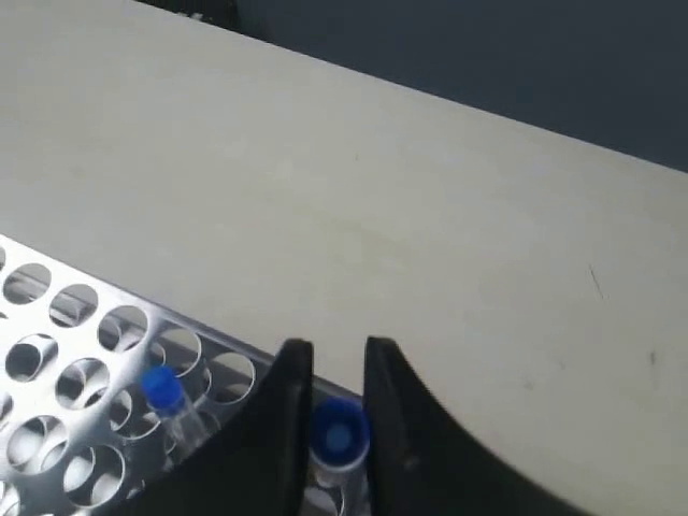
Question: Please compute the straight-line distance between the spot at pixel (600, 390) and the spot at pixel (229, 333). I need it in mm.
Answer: 227 mm.

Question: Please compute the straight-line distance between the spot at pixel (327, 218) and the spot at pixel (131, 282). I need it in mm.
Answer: 140 mm.

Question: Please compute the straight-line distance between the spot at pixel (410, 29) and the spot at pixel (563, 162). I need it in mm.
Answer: 431 mm.

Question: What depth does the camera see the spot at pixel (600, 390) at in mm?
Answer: 319 mm.

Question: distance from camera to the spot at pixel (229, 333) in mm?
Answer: 332 mm.

